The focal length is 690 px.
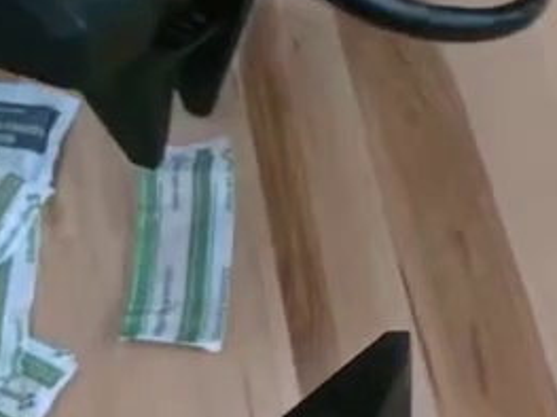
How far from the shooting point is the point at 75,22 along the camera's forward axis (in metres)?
0.157

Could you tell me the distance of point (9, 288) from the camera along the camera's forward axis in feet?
0.882

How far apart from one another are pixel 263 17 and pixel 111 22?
0.522ft

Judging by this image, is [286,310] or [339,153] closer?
[286,310]

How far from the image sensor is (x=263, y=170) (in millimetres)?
280

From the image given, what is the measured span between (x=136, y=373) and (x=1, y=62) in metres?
0.122

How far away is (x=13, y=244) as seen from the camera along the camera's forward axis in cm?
27.7

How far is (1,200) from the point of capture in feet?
0.929

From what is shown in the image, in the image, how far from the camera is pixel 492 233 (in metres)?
0.256

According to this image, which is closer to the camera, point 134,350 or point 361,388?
point 361,388

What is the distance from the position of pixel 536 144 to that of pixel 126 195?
0.537 ft

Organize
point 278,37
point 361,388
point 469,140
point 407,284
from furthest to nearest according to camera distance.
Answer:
point 278,37 → point 469,140 → point 407,284 → point 361,388

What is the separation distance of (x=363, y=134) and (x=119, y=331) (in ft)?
0.388

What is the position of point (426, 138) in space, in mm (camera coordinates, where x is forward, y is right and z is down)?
(279, 61, -29)

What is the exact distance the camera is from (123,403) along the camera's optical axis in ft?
0.806

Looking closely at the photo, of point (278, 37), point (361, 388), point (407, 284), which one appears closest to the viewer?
point (361, 388)

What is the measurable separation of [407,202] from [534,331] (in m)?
0.070

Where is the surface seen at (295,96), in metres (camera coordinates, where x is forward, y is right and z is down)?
(0.294, 0.009, -0.046)

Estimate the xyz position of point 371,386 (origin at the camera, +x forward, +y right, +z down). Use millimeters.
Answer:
(82, 11, 22)

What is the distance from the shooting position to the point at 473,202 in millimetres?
263

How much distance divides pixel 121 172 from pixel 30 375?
0.081 m

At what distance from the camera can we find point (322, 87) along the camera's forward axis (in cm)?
29.5
